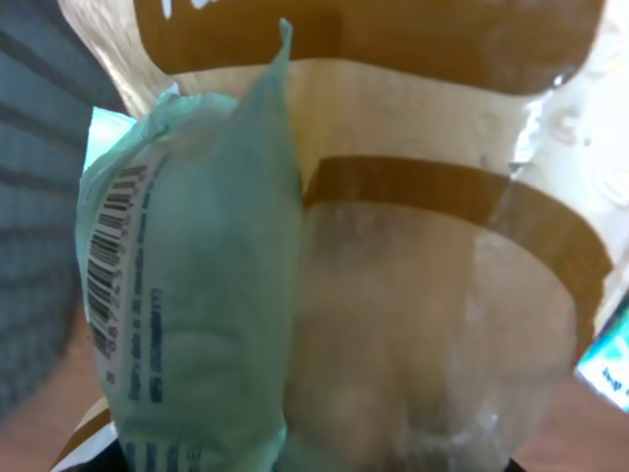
Answer this for the image: the spot at (554, 437) closer to the camera than the spot at (79, 57)?
[a] Yes
[b] No
Answer: [b]
Can you tell how far the spot at (49, 83) is from the camera?
[a] 385 mm
[b] 272 mm
[c] 545 mm
Answer: [b]
ok so the spot at (16, 190) and the spot at (15, 34), which one is further away from the camera in this shot
[a] the spot at (16, 190)
[b] the spot at (15, 34)
Answer: [a]
